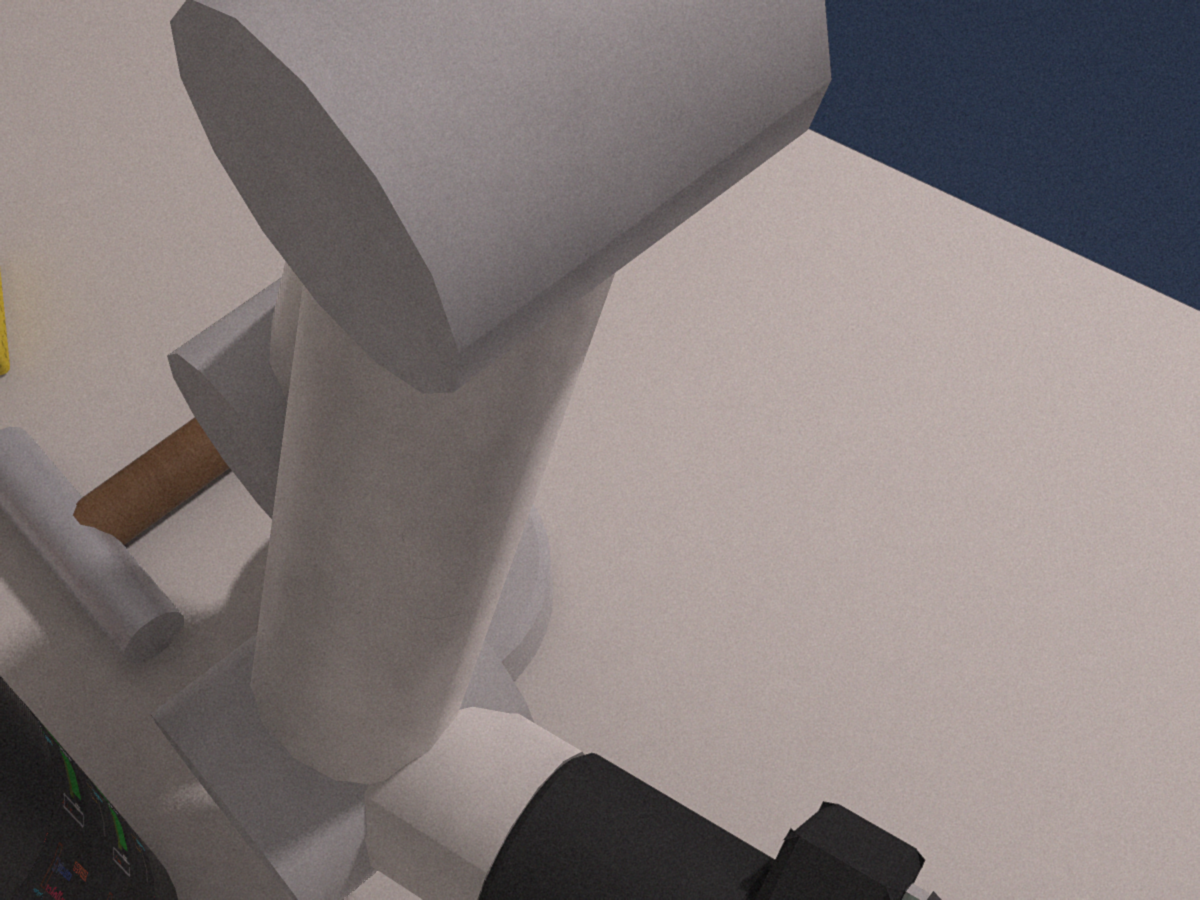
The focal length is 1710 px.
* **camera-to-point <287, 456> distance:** 396 mm.
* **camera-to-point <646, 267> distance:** 750 mm.
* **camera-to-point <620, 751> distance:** 643 mm.
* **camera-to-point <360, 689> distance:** 442 mm.
